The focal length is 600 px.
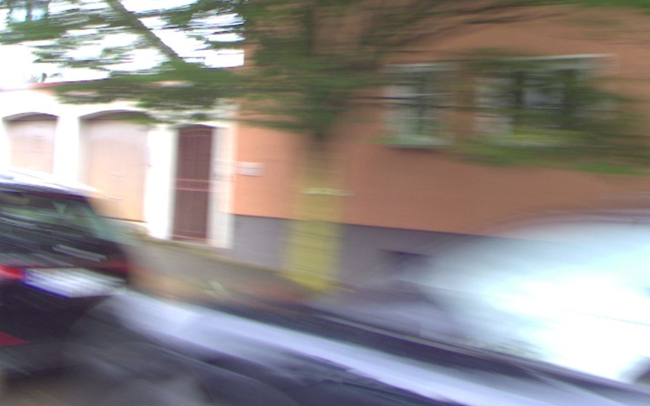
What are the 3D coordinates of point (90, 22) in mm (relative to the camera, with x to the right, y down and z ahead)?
(-2673, -1974, 6656)

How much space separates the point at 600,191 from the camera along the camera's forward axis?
766cm

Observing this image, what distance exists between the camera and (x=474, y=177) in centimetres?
834

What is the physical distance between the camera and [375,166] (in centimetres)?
901

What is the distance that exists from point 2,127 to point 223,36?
11.1m

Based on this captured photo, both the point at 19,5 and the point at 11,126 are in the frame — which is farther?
the point at 11,126

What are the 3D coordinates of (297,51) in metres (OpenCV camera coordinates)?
(-0.28, -1.46, 5.94)

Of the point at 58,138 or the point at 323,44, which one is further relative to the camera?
the point at 58,138

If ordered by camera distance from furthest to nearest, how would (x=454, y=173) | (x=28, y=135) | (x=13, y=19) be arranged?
(x=28, y=135) → (x=454, y=173) → (x=13, y=19)

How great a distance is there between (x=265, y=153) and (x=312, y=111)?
4.70m

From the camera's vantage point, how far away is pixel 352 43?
15.1 ft

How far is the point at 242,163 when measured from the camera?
33.1 ft

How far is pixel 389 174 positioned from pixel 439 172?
29.8 inches

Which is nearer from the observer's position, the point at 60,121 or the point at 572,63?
the point at 572,63

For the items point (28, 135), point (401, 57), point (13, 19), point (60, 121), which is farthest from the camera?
point (28, 135)

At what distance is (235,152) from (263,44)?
5.21 meters

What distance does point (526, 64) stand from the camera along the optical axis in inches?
189

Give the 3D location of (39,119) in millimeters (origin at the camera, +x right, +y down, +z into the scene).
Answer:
(-6706, -1891, 13687)

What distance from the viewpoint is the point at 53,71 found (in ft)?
20.2

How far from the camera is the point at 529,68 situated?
15.8 ft

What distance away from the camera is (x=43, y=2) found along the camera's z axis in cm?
673

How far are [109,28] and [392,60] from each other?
2.80 meters

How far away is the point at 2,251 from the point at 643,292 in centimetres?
340
